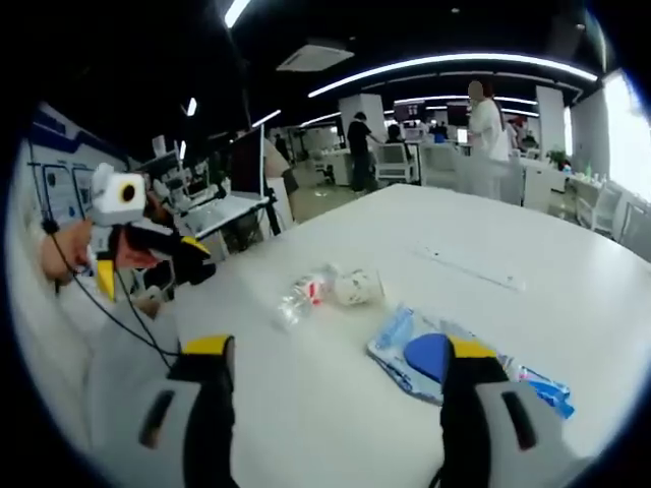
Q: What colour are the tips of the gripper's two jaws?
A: Yellow and black
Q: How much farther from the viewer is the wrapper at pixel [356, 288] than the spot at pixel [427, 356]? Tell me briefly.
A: Just about 11.0 cm.
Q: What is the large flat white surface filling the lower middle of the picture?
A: A table top
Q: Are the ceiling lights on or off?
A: On
